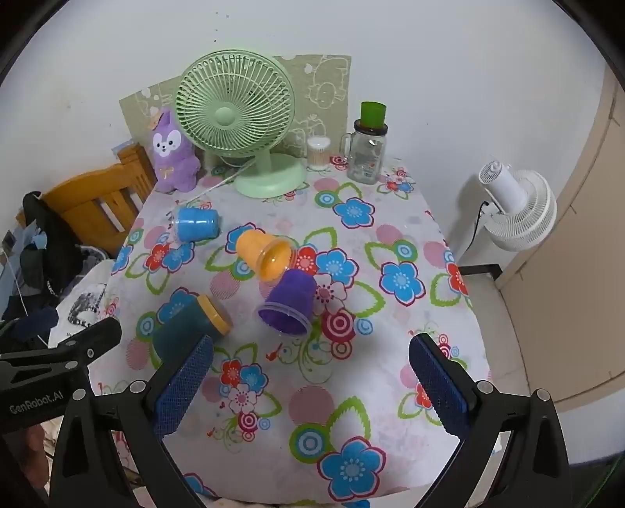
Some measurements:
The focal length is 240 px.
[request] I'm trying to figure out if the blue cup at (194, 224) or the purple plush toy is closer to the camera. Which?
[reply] the blue cup
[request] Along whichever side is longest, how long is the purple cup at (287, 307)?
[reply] 94 millimetres
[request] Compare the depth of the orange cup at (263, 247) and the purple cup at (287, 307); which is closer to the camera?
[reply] the purple cup
